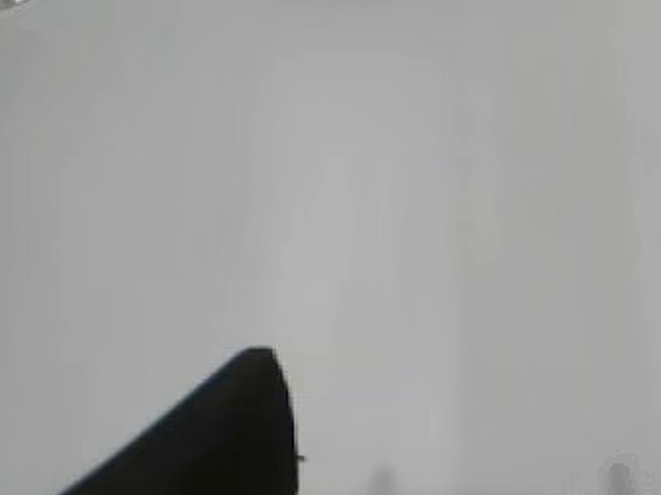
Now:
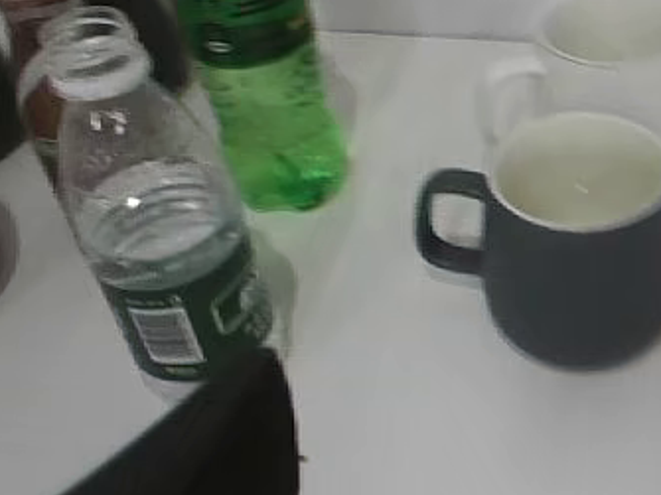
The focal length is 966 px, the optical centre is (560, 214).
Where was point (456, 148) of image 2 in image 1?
out of view
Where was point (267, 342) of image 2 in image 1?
out of view
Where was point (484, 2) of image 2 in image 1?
out of view
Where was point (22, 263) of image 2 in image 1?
out of view
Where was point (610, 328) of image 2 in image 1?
out of view
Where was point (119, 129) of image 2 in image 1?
out of view
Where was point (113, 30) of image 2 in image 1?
out of view
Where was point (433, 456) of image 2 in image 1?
[228, 27]
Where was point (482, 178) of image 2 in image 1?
out of view
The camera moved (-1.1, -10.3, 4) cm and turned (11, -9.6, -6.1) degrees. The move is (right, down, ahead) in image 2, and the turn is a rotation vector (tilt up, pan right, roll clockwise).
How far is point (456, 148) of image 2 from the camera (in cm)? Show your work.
Match in image 1: out of view, so can't triangulate
Estimated depth ≈ 53.1 cm
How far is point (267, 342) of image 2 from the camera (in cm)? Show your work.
Match in image 1: out of view, so can't triangulate
Estimated depth ≈ 39.7 cm
